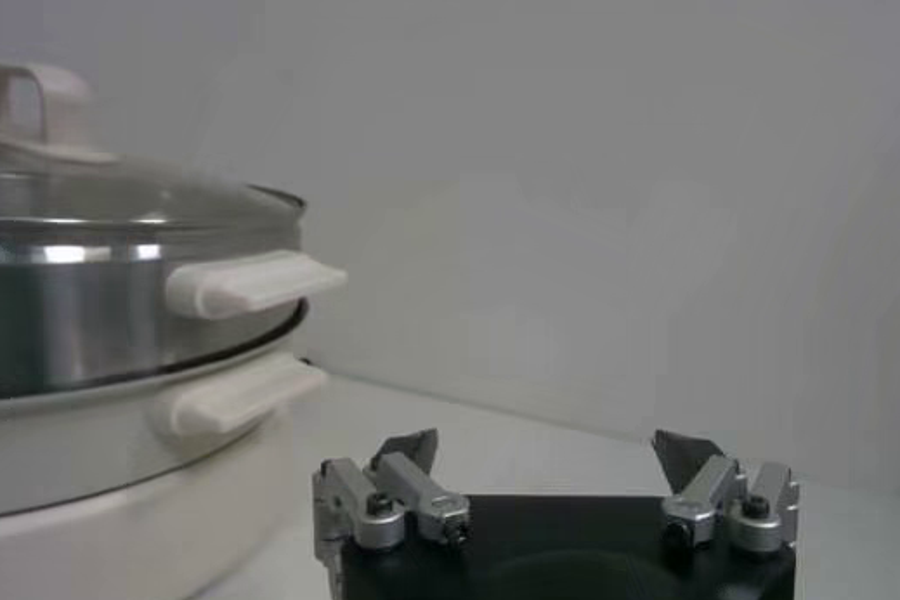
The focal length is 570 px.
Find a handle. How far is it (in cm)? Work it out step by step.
Pixel: (61, 143)
Endpoints: (36, 153), (39, 65)
Size in pixels = √((39 − 36)² + (153 − 65)²) = 88 px
Physical size ≈ 4.5 cm
Distance = focal length × physical size / size in pixels = 570 × 4.5 / 88 = 29.1 cm
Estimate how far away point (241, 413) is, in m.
0.275
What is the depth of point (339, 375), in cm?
65.7
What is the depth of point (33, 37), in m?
0.672
